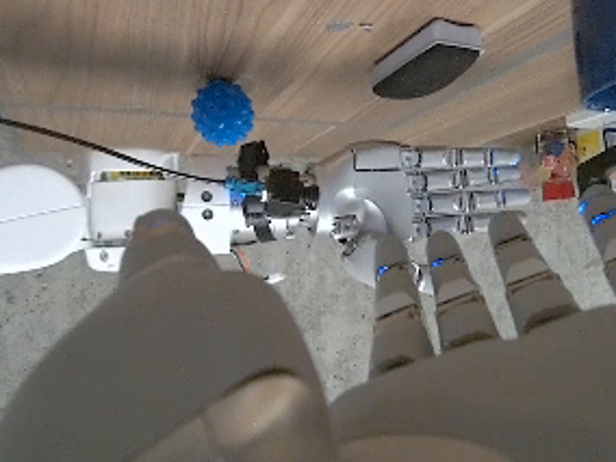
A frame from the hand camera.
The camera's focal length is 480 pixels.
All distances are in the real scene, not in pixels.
Measured point to point, the spot at (398, 133) and the spot at (250, 66) are 0.357 metres apart.
In camera coordinates, the spot at (354, 22) has a depth of 0.384 metres.
Looking through the camera, the spot at (11, 131) is about 0.742 metres away.
The spot at (328, 122) sits 0.676 metres from the camera.
In this image, the depth of the spot at (191, 16) is roughly 0.366 metres.
Measured from the camera, the spot at (250, 66) is 0.467 metres away.
